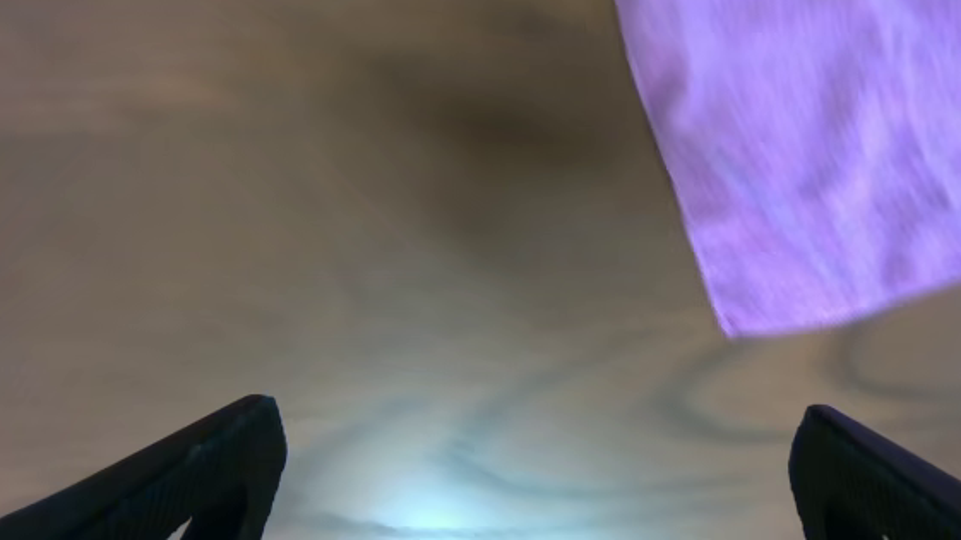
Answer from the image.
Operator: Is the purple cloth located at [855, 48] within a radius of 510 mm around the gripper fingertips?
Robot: Yes.
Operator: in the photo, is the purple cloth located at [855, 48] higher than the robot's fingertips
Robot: Yes.
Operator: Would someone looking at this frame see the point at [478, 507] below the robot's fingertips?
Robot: Yes.
